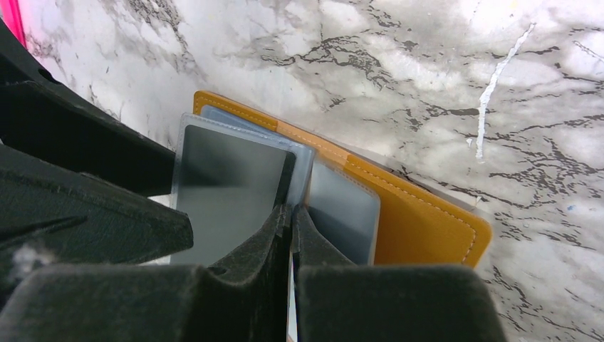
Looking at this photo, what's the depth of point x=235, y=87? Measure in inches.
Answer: Approx. 6.5 inches.
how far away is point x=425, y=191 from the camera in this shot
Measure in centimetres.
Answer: Approx. 11.6 centimetres.
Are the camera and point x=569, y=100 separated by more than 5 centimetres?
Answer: Yes.
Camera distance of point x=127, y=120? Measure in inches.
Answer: Approx. 9.3 inches.
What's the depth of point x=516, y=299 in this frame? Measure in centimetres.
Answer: Approx. 10.6 centimetres.
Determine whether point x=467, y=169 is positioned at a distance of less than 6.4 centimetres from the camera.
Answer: No.
